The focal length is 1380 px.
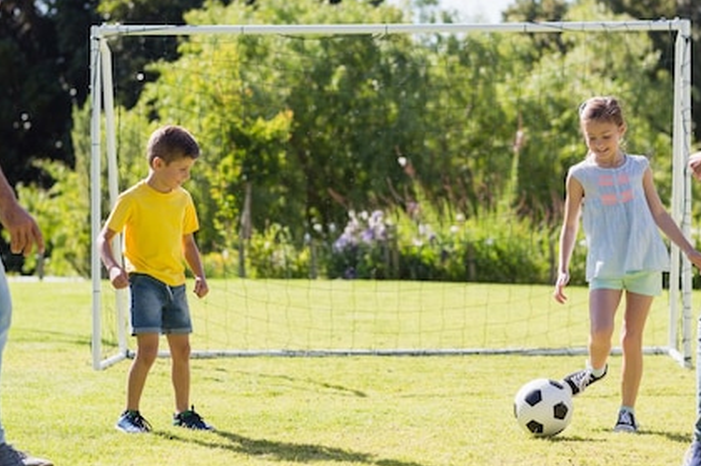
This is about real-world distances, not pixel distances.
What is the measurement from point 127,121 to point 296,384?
37.2 feet

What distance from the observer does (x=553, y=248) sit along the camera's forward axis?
56.2ft

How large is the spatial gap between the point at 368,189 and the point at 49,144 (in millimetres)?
13505

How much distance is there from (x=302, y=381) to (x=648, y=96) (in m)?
17.3

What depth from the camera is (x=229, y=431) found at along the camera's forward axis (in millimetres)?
6127

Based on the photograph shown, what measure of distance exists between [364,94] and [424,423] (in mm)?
12763

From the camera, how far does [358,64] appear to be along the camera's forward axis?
19866 millimetres

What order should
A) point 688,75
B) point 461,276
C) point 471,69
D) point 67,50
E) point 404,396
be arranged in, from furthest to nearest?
point 67,50
point 471,69
point 461,276
point 688,75
point 404,396

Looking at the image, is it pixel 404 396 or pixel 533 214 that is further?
pixel 533 214

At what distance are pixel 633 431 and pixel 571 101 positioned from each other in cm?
1512

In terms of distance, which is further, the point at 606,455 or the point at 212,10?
the point at 212,10

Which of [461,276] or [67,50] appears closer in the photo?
[461,276]

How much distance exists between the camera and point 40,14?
30.7m

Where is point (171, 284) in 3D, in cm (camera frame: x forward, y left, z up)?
(611, 79, -23)

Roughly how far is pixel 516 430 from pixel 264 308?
301 inches

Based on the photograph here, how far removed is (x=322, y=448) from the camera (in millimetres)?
5675

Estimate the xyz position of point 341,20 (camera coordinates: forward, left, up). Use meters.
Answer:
(23.03, 0.15, 3.56)

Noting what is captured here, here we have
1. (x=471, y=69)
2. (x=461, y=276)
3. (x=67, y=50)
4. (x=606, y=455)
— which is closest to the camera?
(x=606, y=455)

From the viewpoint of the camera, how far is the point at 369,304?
14055 mm

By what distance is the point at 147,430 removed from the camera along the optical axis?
6008mm

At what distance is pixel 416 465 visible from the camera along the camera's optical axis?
17.3ft

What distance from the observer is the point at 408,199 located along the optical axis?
59.3 feet

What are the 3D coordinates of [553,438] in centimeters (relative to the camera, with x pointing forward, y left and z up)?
(592, -87, -88)
